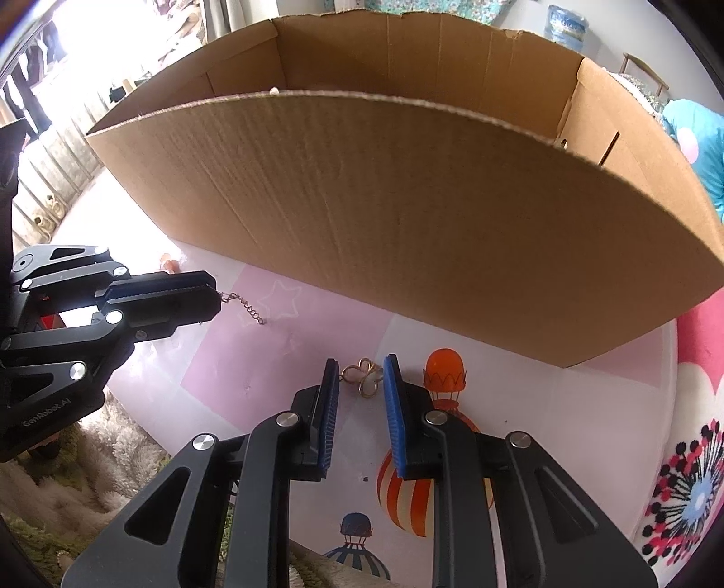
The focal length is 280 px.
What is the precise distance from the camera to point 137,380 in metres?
0.14

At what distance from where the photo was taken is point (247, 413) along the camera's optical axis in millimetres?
125

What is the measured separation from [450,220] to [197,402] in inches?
5.91

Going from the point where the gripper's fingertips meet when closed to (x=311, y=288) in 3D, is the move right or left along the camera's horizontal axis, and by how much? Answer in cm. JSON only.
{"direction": "left", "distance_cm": 2.7}

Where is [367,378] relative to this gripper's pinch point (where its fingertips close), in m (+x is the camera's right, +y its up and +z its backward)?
(0.003, -0.001, 0.000)

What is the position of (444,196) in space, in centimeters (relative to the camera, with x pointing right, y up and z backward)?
(1.9, 2.3, -5.7)

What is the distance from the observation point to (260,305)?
0.15m

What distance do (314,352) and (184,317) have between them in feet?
0.21

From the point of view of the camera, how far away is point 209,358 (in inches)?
5.47

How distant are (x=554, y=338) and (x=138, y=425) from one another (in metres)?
0.23

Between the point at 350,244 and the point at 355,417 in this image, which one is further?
the point at 355,417

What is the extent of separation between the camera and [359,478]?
10.9cm

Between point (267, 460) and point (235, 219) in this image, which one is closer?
point (267, 460)

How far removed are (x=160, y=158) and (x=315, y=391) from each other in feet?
0.36

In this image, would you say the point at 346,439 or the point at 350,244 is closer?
the point at 350,244

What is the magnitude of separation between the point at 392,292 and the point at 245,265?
0.319 ft

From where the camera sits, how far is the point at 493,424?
4.48 inches

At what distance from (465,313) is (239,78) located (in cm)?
26.6

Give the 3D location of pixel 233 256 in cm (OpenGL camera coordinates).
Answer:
(-7.7, 2.7, -15.7)

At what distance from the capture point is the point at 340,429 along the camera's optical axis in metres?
0.12

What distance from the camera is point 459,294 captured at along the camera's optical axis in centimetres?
9.6

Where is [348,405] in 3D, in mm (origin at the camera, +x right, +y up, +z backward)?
(-5, -49, -125)

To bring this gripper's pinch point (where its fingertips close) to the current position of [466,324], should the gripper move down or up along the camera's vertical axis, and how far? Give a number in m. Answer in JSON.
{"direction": "up", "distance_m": 0.025}

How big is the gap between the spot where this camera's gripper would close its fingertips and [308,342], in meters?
0.03

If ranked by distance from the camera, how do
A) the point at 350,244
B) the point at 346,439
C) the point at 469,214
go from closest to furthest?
the point at 469,214
the point at 350,244
the point at 346,439

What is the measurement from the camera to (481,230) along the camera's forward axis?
0.06 meters

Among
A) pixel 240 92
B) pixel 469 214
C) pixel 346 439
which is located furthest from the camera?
pixel 240 92
